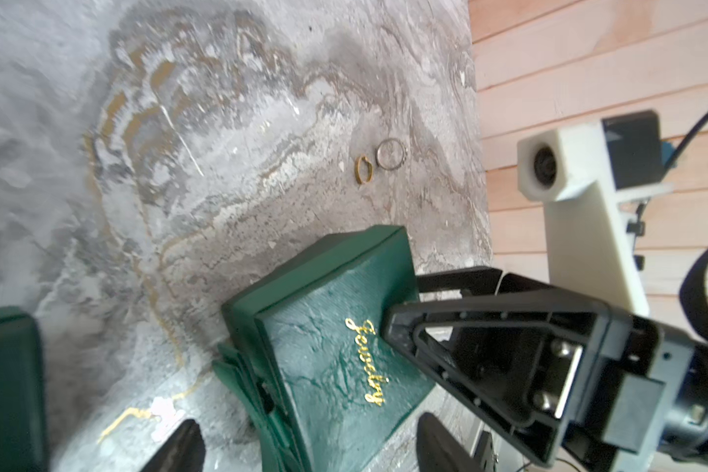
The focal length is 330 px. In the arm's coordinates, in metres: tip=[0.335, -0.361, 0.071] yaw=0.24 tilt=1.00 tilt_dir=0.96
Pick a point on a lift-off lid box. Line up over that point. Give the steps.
Lift-off lid box: at (320, 349)
Going straight down, the gripper lands at: (205, 390)
Offset right in the image ≈ 0.027 m
Offset up in the image ≈ 0.015 m
Image right, in the arm's axes = (cos(yaw), sin(yaw)) = (cos(0.24), sin(0.24)) = (0.971, 0.238)
Image up, in the arm's axes = (-sin(yaw), cos(yaw)) = (-0.238, 0.971)
Move = offset right * image right + offset up * image up = 0.027 * (0.971, 0.238) + 0.015 * (-0.238, 0.971) = (0.023, 0.021) m
Target = tip + move = (0.335, -0.361) + (0.023, 0.021) = (0.358, -0.340) m
Length of the move = sqrt(0.023^2 + 0.021^2) = 0.031 m
Lined up to begin with (within 0.02 m)? 0.031 >= 0.02, so no
